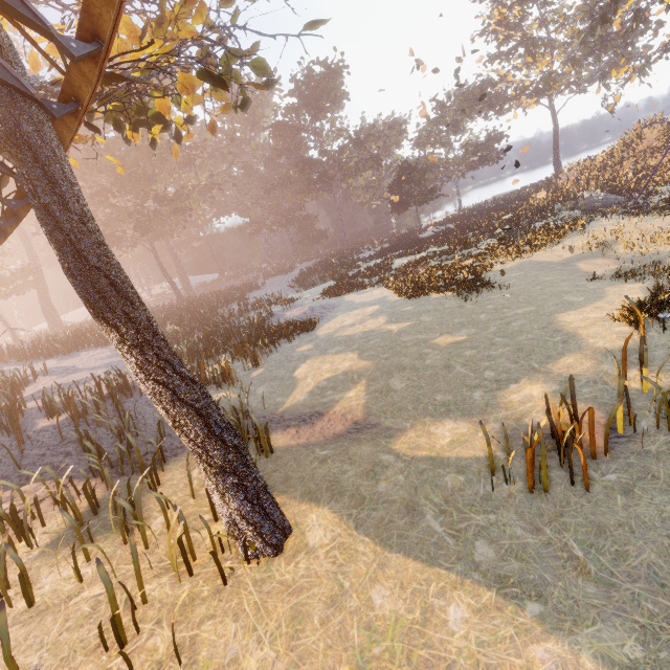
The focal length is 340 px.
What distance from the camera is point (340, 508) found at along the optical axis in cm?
573

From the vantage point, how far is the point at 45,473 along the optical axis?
800 centimetres

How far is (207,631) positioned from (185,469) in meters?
3.87

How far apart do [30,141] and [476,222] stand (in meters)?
37.6

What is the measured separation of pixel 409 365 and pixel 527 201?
3637 centimetres

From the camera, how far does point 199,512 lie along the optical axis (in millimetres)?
6129

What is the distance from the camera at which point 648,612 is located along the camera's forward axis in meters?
3.50

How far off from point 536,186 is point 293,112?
3488cm

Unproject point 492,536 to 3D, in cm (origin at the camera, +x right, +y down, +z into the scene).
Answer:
(221, 283, 470)

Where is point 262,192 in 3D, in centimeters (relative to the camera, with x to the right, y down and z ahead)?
(-1401, -2751, 6450)

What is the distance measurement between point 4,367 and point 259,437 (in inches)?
914

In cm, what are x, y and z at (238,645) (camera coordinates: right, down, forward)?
(-113, 361, 390)

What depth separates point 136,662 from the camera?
12.7 ft

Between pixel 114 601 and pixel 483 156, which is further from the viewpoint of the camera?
pixel 483 156

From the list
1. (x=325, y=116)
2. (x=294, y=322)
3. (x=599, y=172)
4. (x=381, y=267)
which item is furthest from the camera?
(x=325, y=116)

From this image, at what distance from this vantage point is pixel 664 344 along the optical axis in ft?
24.4

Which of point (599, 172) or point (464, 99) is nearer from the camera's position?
point (599, 172)

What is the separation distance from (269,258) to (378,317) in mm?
64634

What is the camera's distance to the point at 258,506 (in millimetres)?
4926

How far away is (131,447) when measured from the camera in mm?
8633

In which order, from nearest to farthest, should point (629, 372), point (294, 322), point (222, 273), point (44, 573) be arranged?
point (44, 573) < point (629, 372) < point (294, 322) < point (222, 273)

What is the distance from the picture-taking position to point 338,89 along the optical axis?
157 ft

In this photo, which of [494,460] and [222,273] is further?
[222,273]
